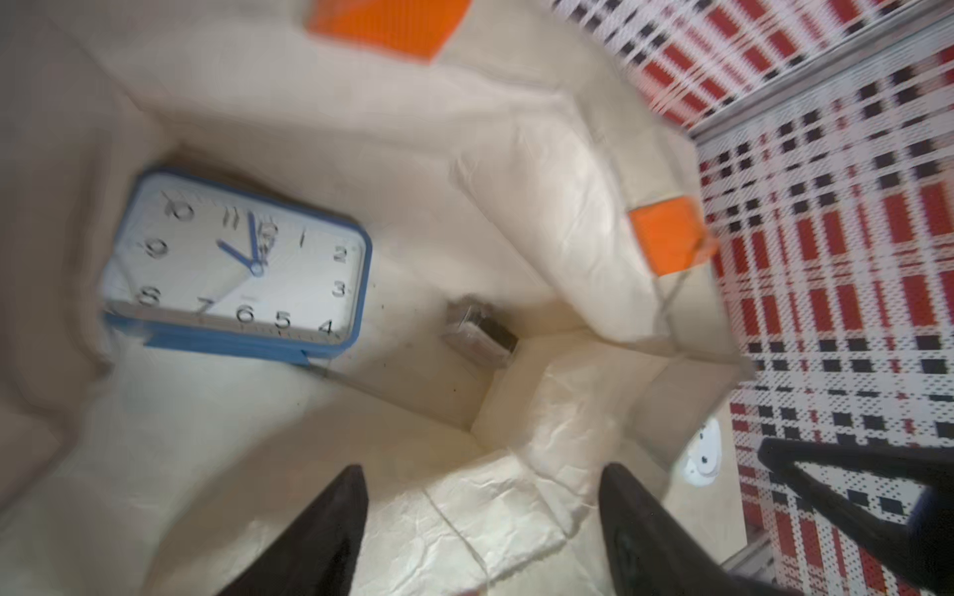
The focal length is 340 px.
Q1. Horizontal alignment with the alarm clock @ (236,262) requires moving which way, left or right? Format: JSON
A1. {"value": "left"}

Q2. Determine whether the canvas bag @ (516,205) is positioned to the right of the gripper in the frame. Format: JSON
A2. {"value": true}

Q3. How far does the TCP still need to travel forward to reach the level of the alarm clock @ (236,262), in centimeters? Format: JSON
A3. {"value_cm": 15.4}

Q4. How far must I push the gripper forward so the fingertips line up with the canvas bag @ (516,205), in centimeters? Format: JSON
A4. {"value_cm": 14.5}

